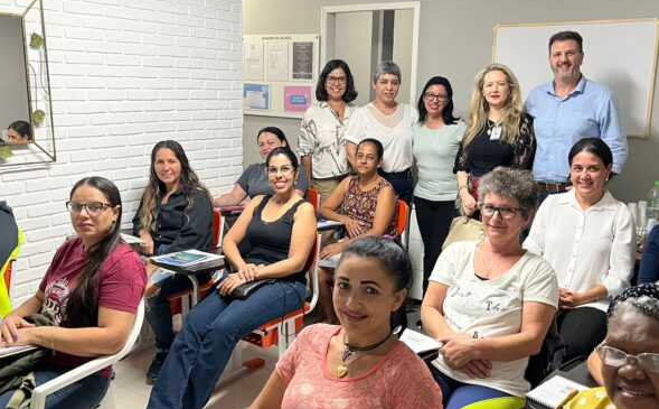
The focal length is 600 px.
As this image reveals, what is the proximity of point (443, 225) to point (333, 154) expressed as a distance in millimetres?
897

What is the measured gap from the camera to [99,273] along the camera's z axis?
203 cm

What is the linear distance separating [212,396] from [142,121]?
1.82 meters

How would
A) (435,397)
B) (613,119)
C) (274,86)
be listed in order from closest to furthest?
(435,397) → (613,119) → (274,86)

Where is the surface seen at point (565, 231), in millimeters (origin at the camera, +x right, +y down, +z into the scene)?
(1056, 120, 2708)

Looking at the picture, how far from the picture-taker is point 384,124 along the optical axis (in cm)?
394

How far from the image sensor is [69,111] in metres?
3.45

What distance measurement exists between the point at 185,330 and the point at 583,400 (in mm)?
1880

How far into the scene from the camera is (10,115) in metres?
3.19

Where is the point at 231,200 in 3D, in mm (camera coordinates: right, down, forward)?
(-676, -30, 4120)

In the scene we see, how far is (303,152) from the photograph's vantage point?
169 inches

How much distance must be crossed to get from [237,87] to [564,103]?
2.32 metres

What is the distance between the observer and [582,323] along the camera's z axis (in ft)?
7.95

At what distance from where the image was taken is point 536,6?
3.99 m

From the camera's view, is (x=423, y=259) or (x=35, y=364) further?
(x=423, y=259)

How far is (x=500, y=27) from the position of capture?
13.5 ft

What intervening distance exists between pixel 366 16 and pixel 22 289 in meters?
4.33

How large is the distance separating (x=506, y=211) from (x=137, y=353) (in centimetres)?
241

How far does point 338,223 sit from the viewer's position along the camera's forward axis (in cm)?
372

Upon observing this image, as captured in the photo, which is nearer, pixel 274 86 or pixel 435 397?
pixel 435 397

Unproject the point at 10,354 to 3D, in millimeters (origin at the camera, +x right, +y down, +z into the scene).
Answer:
(-1015, 477, 1898)

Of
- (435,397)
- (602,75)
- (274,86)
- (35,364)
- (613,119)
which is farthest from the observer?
(274,86)

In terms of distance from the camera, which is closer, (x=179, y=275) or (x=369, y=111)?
(x=179, y=275)
